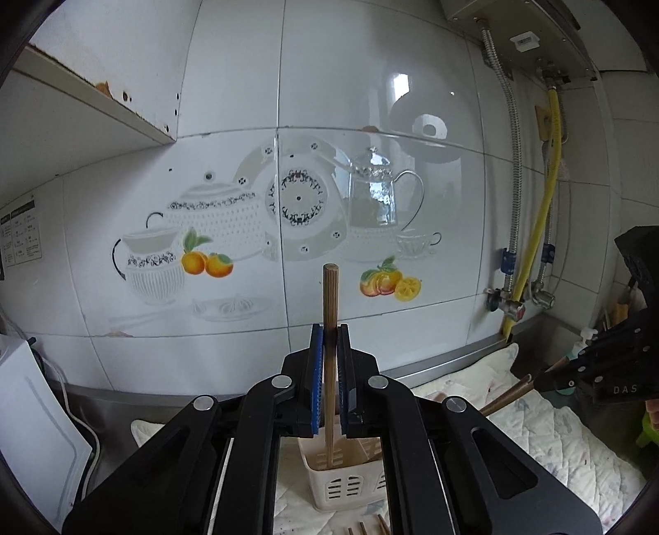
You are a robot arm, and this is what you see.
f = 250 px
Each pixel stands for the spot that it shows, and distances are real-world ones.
1. Pixel <393, 289> is how far from pixel <152, 422>?
The distance is about 44.5 centimeters.
2. From where the camera stands, is pixel <118, 254> or pixel <393, 289> closer?
Pixel <118, 254> is in front.
3. For this image, determine the depth of pixel <493, 77>.
I'd say 31.2 centimeters.
4. camera distance: pixel <299, 325> less than pixel <295, 163>? Return a boolean.
false
5. How far does pixel <299, 325> sit from pixel <328, 240>?
I'd say 11.9 centimeters.
